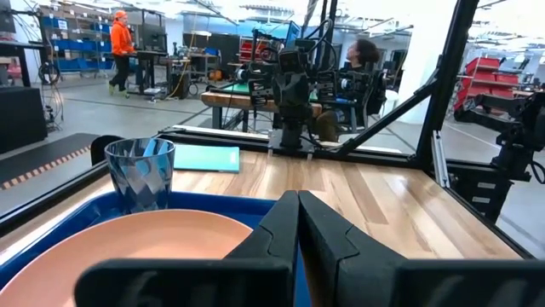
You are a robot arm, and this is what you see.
the spot at (443, 136) depth from viewpoint = 71.8 cm
the spot at (378, 244) depth (from camera) = 6.5 cm
less depth (the spot at (20, 123) vs the spot at (166, 106)) = The spot at (20, 123)
the spot at (315, 233) or the spot at (37, 254) in front = The spot at (315, 233)
depth at the spot at (106, 15) = 487.3 cm
the spot at (443, 136) distance from the spot at (20, 123) = 348.1 cm
